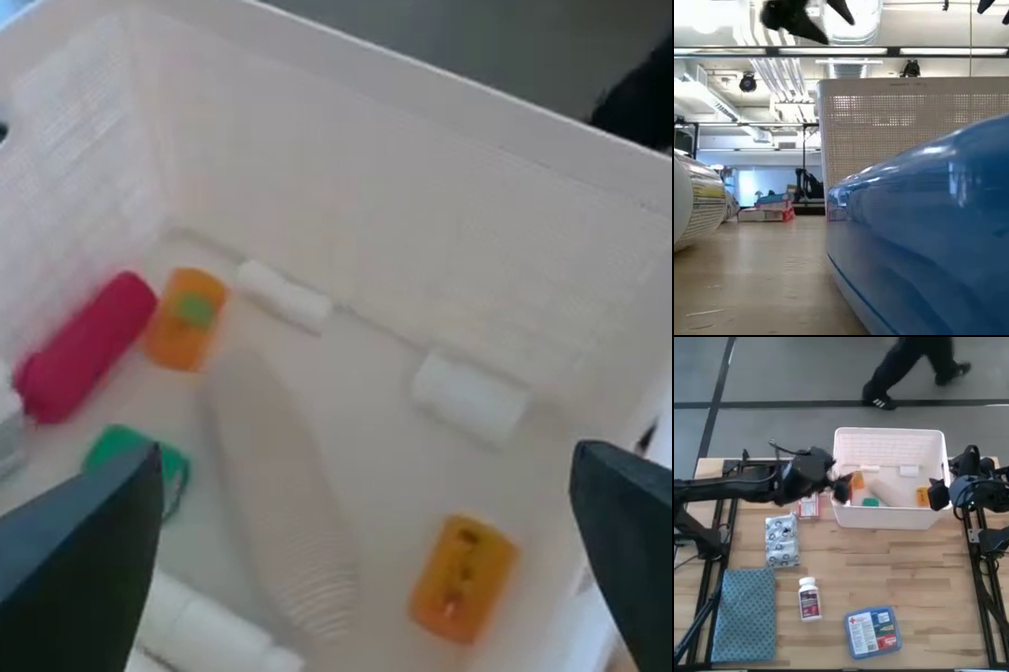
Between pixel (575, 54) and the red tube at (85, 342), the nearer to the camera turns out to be the red tube at (85, 342).
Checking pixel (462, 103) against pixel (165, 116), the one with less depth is pixel (462, 103).
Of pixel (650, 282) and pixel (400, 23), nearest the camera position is pixel (650, 282).
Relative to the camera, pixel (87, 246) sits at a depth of 48.2 centimeters.
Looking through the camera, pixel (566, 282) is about 39.8 centimeters away.
